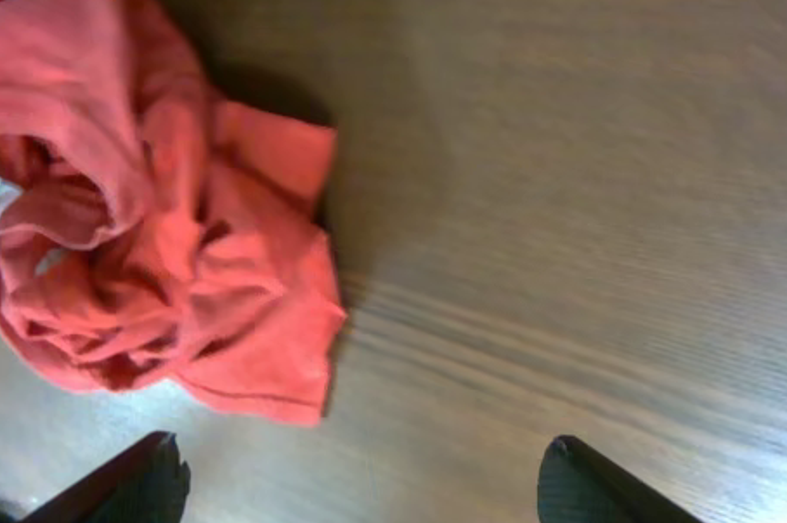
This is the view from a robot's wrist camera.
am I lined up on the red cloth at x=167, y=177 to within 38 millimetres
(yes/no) No.
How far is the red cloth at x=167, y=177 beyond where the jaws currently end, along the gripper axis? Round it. Approximately 0.15 metres.
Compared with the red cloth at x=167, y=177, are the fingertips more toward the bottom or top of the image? Bottom.
